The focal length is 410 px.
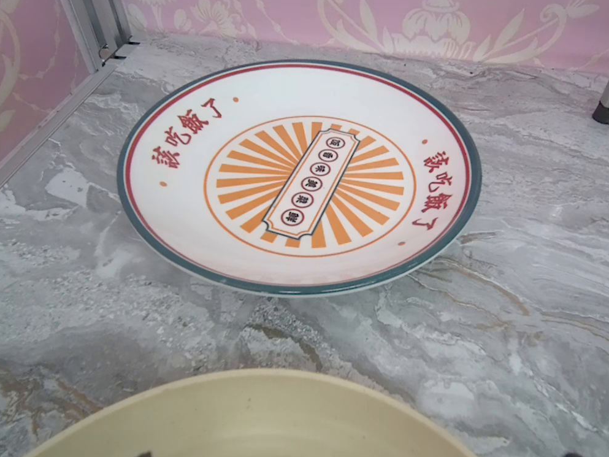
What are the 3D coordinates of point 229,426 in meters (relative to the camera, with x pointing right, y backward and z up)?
(-0.025, -0.143, -0.063)

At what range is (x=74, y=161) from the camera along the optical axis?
278 millimetres

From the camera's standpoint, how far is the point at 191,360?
0.595ft

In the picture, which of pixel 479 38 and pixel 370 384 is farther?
pixel 479 38

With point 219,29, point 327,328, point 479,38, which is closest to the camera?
point 327,328

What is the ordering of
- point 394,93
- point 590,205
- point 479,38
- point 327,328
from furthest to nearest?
1. point 479,38
2. point 394,93
3. point 590,205
4. point 327,328

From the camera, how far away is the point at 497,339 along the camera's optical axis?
18.0 cm

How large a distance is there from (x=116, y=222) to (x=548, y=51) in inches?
15.90

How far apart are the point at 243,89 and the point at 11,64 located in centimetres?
19.6

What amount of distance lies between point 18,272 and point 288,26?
318 millimetres

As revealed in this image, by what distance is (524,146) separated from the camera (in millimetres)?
279

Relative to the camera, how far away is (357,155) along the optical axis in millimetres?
266

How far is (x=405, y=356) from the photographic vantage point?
177 millimetres

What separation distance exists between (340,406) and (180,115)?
0.675 ft

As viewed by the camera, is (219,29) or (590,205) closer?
(590,205)

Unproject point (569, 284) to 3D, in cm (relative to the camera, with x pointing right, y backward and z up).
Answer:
(13.8, -19.8, -2.7)

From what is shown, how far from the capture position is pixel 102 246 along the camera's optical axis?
0.227 meters

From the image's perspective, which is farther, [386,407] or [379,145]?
[379,145]

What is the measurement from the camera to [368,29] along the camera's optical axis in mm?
408

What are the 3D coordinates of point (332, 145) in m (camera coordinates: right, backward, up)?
(0.020, -0.273, 0.051)

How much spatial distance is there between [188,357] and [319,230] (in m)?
0.086

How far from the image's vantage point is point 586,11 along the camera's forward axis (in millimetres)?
357

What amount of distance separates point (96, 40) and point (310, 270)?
0.355 meters
